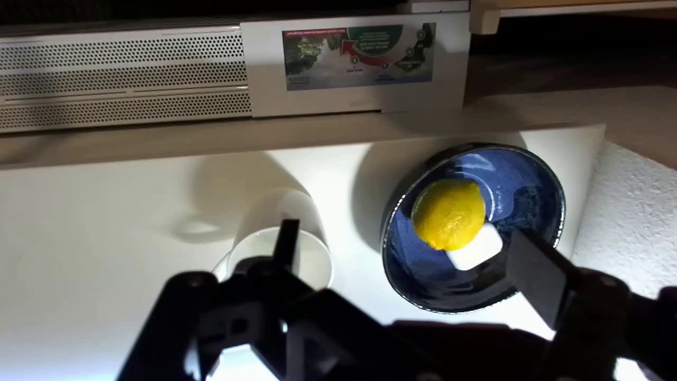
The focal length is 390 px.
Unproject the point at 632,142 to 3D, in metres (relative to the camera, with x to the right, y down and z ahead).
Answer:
(0.296, -0.050, 0.392)

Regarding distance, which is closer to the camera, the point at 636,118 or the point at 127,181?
the point at 127,181

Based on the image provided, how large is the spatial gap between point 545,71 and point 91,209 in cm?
82.5

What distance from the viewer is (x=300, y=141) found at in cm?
41.1

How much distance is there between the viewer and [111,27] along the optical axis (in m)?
0.487

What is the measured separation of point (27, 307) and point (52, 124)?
0.771 ft

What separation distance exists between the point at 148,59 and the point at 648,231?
1.963ft

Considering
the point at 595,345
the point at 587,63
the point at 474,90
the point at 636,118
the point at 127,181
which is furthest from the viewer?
the point at 587,63

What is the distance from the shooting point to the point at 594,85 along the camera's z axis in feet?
2.126

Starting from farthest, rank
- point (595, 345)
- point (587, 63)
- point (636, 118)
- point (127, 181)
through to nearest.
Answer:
point (587, 63), point (636, 118), point (127, 181), point (595, 345)

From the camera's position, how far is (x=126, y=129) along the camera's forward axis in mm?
535

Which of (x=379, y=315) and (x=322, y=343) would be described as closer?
(x=322, y=343)

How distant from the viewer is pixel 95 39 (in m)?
0.472

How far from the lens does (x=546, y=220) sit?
0.407m

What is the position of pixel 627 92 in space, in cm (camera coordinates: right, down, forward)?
(44.0, -15.2, 59.2)

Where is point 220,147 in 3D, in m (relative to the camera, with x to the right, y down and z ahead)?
(-0.128, -0.049, 0.419)

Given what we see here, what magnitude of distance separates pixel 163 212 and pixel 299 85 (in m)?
0.248

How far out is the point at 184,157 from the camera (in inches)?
15.06

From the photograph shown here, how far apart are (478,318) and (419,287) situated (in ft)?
0.512

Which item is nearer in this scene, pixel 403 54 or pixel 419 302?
pixel 419 302

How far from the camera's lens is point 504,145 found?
367 mm

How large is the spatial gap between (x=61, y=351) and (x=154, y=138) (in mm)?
284

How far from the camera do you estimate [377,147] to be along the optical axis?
0.400 metres
